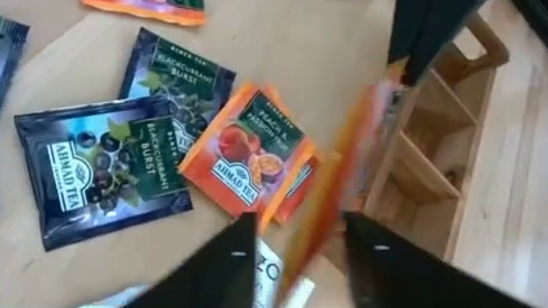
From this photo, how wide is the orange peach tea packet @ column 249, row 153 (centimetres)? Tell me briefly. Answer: The orange peach tea packet @ column 249, row 153: about 6.5cm.
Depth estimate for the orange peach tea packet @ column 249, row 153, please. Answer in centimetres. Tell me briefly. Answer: 26.8cm or so.
